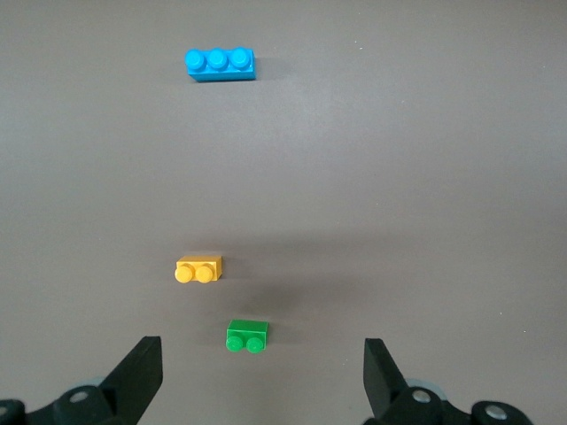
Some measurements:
Edge to edge, the green two-stud brick at pixel 247,336 spans 64 mm.
The distance between the lens and the green two-stud brick at pixel 247,336 is 537 mm.
The camera depth at the blue three-stud brick at pixel 220,64 is 473 mm.
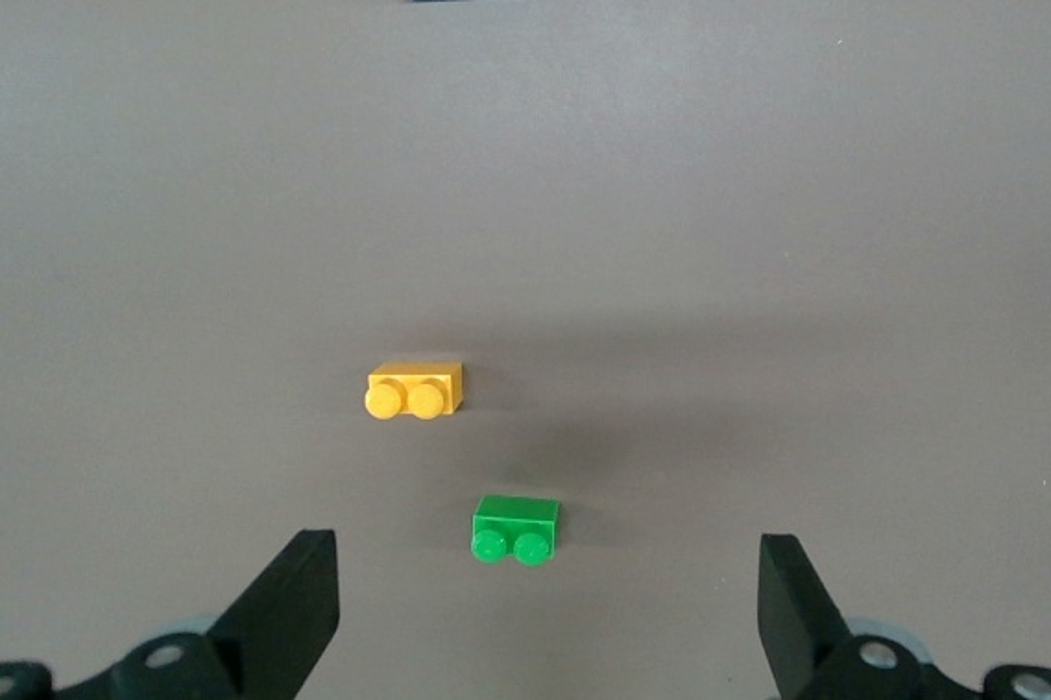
The distance between the lens and the green two-stud brick is 537 mm.
The camera depth at the yellow block is 515 mm.
